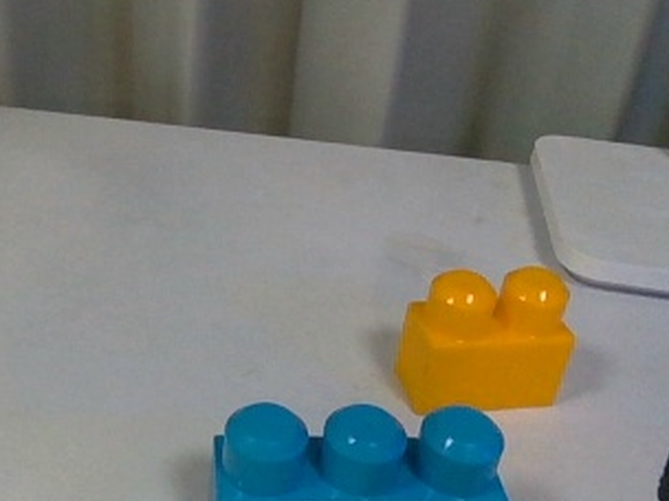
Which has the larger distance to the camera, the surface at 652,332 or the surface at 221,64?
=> surface at 221,64
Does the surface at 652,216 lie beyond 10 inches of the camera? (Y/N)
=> Y.
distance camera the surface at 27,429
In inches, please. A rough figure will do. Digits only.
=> 13
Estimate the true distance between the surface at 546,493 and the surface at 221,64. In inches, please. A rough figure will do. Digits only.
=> 17
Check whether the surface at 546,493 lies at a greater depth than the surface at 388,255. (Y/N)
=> N.
